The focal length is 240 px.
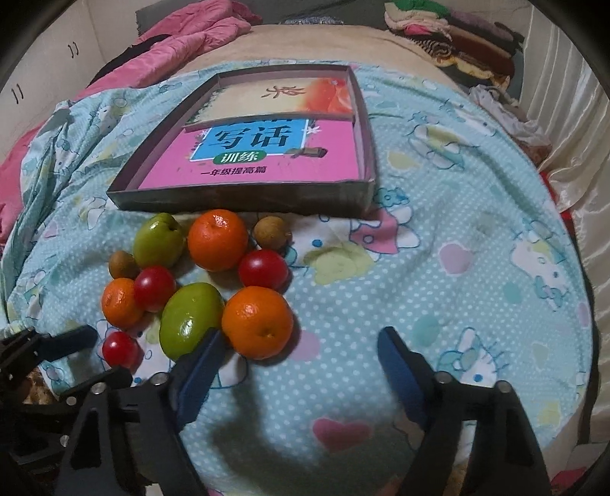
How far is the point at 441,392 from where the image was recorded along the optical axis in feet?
0.199

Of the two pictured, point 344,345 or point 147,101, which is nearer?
point 344,345

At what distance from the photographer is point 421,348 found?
0.391 ft

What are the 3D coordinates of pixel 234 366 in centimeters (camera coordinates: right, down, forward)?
(-4.1, 6.0, 12.7)

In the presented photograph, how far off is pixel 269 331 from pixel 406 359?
68mm

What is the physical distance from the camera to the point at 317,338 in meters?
0.128

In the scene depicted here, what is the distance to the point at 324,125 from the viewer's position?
212 millimetres

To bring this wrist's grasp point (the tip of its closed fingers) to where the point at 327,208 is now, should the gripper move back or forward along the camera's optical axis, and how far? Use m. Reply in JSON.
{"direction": "forward", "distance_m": 0.021}

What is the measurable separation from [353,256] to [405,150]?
13.2cm

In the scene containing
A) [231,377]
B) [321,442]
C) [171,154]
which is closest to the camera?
[321,442]

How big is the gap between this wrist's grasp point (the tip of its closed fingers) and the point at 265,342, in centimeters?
2.4

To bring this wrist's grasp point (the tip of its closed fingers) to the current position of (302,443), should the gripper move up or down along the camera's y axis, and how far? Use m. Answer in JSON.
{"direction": "down", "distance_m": 0.060}

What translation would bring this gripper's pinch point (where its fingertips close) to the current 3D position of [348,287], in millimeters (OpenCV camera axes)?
(27, -24, 9)

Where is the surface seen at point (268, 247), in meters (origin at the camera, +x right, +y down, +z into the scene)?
(-0.021, -0.013, 0.148)

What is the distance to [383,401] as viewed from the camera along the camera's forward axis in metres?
0.108

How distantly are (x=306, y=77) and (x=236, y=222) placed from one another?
0.304m

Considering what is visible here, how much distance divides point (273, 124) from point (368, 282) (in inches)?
7.70

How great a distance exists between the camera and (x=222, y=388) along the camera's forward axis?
0.121m

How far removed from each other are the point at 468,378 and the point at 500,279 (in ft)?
0.284

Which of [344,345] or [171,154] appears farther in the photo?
[171,154]

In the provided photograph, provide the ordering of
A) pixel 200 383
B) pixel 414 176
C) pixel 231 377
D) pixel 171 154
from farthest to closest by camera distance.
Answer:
1. pixel 171 154
2. pixel 414 176
3. pixel 231 377
4. pixel 200 383

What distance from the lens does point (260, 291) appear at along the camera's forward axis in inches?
4.89

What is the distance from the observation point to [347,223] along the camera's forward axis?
0.482 ft

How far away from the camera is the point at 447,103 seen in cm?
25.3

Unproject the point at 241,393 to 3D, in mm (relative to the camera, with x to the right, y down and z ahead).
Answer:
(-36, 74, 120)

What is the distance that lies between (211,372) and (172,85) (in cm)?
54.9

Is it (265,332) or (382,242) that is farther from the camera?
(382,242)
